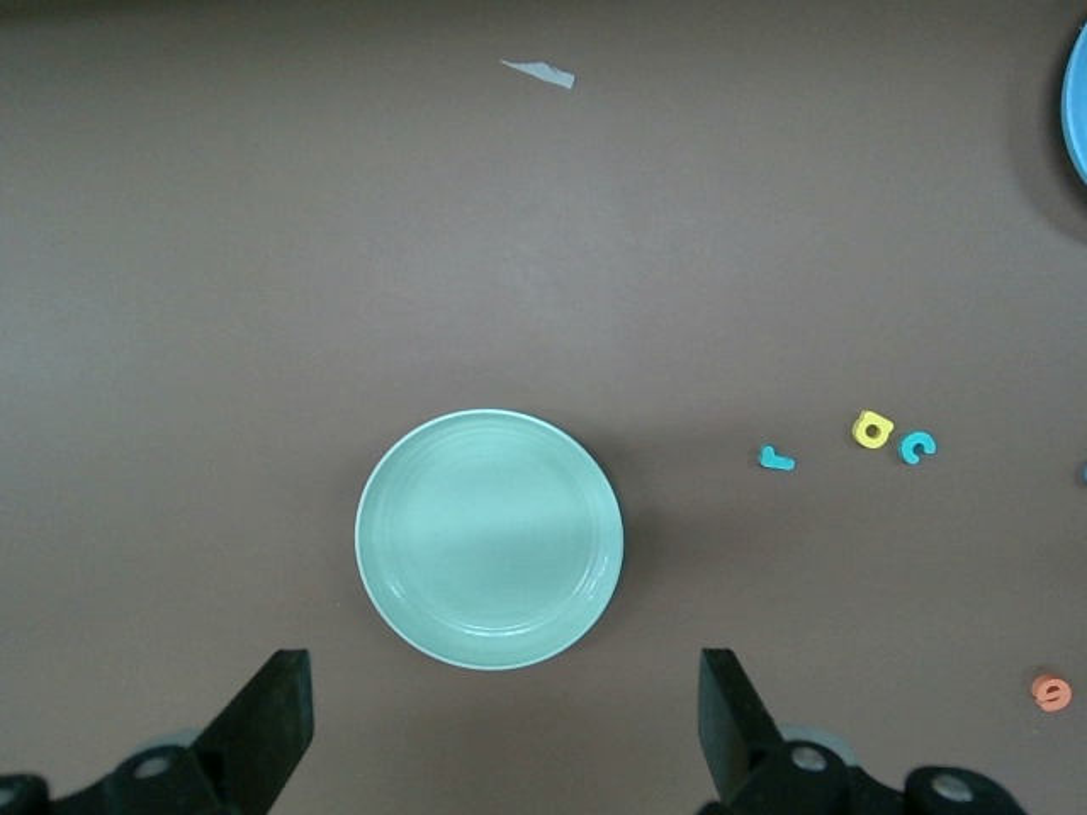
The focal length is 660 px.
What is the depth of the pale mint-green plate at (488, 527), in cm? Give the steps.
Physical size ≈ 19.6 cm
Edges: (355, 539), (622, 539)
Size in pixels = 622 - 355 = 267 px
Depth = focal length · physical size / size in pixels = 660 · 19.6 / 267 = 48.4 cm
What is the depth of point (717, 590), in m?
0.508
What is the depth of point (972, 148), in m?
0.467
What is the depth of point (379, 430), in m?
0.499
